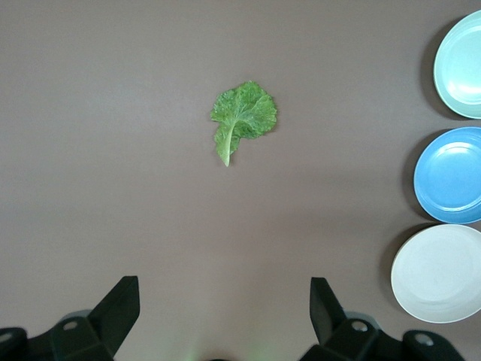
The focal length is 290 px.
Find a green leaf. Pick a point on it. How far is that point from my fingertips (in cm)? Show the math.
Where the fingertips would meet: at (224, 293), depth ~ 16.4 cm
Green leaf: at (244, 110), depth ~ 58.3 cm
Forward = object depth - fingertip depth = 58.3 - 16.4 = 41.9 cm
Right of the fingertips ~ 1.4 cm
Down from the fingertips ~ -20.8 cm
Straight-line distance = sqrt(forward**2 + right**2 + down**2) = sqrt(41.9**2 + 1.4**2 + (-20.8)**2) = 46.8 cm
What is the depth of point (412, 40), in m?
0.566
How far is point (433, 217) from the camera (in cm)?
62.2
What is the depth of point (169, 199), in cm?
63.4
